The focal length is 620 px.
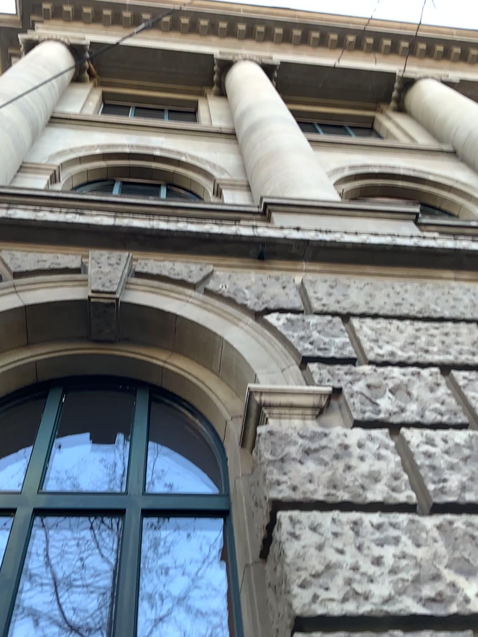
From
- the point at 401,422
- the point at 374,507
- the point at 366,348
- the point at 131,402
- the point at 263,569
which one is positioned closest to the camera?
the point at 263,569

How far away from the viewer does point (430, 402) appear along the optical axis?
130 inches

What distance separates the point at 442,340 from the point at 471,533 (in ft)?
4.92

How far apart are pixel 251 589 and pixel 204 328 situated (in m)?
1.65

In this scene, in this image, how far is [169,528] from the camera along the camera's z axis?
325 cm

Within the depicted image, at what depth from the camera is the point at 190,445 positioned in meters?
4.39

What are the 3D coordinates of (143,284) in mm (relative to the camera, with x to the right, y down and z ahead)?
(-636, -226, 4124)

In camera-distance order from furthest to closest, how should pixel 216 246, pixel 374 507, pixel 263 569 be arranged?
pixel 216 246 > pixel 374 507 > pixel 263 569

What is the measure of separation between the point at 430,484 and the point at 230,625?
109 cm

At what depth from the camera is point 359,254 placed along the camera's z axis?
4.66 metres

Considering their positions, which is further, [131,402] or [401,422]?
[131,402]

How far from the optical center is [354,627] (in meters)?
2.17

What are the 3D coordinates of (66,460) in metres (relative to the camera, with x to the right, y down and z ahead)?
(-1.27, 1.05, 4.62)

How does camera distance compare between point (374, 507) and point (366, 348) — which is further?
point (366, 348)

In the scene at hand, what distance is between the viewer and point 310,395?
323cm

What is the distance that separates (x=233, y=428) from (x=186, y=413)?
1.85 feet

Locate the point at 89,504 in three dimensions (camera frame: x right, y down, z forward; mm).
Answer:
(-764, 954, 3209)

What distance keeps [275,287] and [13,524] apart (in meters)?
2.16

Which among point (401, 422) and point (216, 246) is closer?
point (401, 422)

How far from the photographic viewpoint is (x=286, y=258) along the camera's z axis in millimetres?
4576

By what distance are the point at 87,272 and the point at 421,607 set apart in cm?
281

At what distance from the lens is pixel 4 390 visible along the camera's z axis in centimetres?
373

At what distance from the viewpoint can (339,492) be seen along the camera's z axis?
8.74 feet
